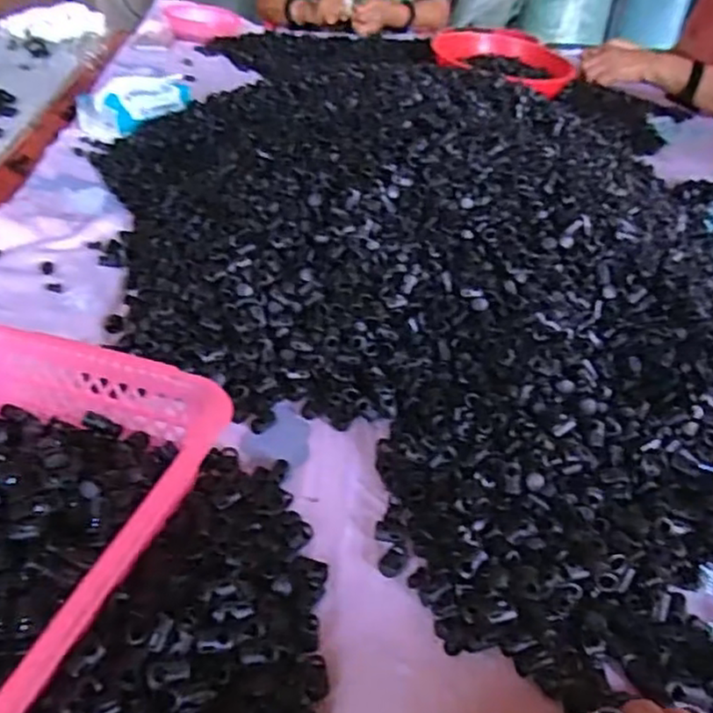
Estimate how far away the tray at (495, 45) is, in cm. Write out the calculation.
Edge pixels: (434, 35), (575, 77)
True span ≈ 25.9 cm
Apparent span = √((575 − 434)² + (77 − 35)²) = 147 px
Focal length ≈ 680 px
Depth = focal length × true span / apparent span = 680 × 25.9 / 147 = 119.8 cm
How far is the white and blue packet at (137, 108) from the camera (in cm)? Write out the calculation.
Edge pixels: (78, 126), (183, 77)
True span ≈ 17.3 cm
Apparent span = √((183 − 78)² + (126 − 77)²) = 116 px
Depth = focal length × true span / apparent span = 680 × 17.3 / 116 = 101.4 cm
